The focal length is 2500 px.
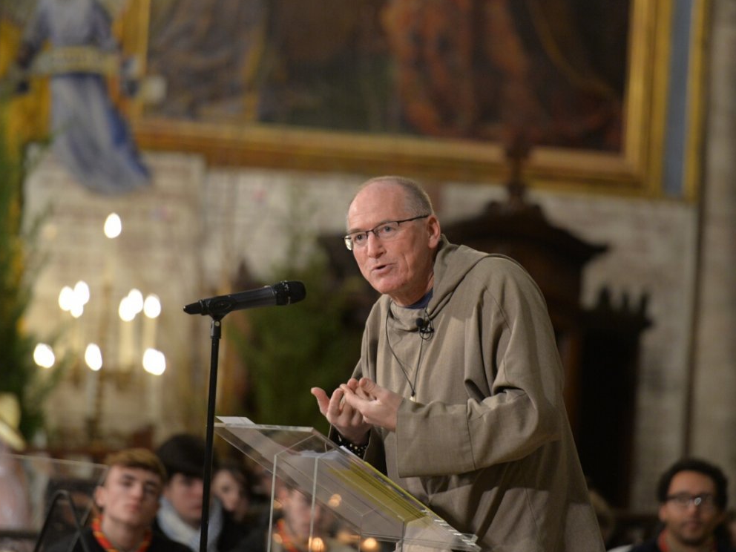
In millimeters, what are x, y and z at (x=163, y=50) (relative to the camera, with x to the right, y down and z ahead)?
(-1722, -1903, 21110)

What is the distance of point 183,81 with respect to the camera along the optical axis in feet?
69.3

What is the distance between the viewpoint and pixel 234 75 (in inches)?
837

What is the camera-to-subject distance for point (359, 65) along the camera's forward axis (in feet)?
70.6

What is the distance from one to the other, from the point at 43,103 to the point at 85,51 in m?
0.58

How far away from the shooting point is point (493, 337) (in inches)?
226

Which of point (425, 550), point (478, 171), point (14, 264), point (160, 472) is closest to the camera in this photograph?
point (425, 550)

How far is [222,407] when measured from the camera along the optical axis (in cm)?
2004

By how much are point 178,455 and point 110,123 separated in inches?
375

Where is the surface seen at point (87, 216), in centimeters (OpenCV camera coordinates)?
(-230, -49, 2053)

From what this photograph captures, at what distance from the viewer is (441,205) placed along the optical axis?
21.5m

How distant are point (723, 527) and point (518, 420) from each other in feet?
23.5

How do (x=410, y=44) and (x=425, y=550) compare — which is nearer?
(x=425, y=550)

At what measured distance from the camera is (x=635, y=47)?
21956 millimetres

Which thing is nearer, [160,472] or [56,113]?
[160,472]

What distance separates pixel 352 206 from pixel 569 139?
1589cm

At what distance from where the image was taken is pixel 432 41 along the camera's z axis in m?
21.8

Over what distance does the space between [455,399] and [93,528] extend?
427 centimetres

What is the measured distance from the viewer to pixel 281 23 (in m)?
21.4

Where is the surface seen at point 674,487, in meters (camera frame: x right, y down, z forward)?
(1.36, 0.94, 11.08)

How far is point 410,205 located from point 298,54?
50.5 feet

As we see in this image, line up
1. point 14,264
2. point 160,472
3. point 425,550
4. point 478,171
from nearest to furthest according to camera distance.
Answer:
1. point 425,550
2. point 160,472
3. point 14,264
4. point 478,171
